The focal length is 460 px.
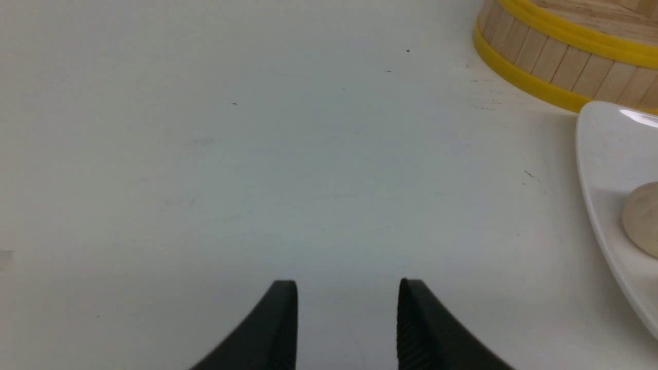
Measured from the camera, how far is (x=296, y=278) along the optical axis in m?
0.248

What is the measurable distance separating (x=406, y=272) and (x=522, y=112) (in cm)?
20.0

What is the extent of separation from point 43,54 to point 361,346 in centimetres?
33.3

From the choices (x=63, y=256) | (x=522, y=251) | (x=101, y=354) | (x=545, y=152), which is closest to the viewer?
(x=101, y=354)

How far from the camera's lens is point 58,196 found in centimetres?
26.9

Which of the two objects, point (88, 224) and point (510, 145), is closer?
point (88, 224)

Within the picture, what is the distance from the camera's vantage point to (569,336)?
0.790 feet

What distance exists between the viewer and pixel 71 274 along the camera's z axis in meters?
0.235

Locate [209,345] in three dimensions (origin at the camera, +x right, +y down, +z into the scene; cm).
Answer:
(-5.7, 7.2, 21.7)

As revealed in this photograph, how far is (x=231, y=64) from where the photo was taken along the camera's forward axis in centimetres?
38.6

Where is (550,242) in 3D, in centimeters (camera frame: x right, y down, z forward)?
(13.4, 3.2, 28.5)

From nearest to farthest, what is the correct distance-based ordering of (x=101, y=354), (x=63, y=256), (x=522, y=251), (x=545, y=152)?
1. (x=101, y=354)
2. (x=63, y=256)
3. (x=522, y=251)
4. (x=545, y=152)

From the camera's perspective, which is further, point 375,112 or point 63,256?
point 375,112

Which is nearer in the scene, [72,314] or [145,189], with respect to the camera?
[72,314]

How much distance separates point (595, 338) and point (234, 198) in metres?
0.213

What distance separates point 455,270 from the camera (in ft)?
0.862

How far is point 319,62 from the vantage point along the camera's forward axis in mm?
404

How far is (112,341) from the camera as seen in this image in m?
0.213

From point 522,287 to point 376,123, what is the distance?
157mm

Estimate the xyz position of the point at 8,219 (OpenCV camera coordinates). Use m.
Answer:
(-0.176, 0.016, 0.254)

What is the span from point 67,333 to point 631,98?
1.404 ft

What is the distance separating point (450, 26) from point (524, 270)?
30.5 cm

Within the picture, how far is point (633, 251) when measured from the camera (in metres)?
0.280
